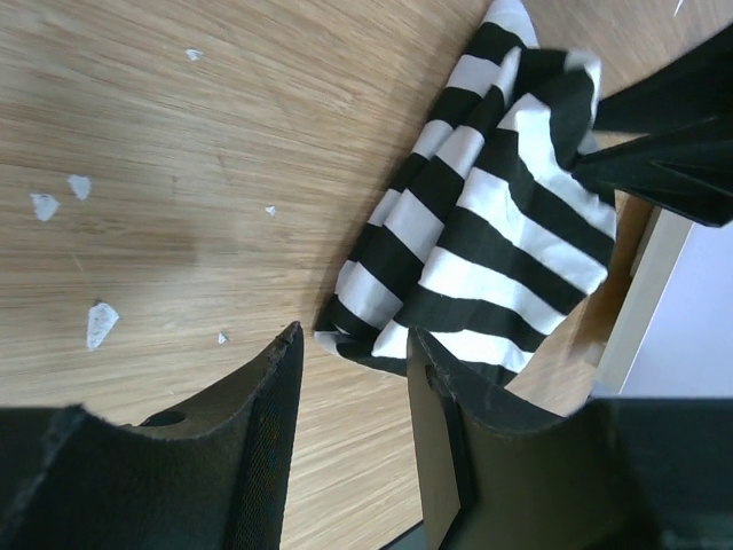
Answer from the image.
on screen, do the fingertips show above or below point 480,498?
above
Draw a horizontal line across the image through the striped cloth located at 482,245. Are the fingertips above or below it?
below
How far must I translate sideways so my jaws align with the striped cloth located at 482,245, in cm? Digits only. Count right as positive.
+5.7
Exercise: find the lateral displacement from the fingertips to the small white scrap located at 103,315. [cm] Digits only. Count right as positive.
-8.2
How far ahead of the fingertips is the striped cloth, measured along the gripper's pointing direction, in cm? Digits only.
6.1
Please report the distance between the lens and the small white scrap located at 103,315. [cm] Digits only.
14.4
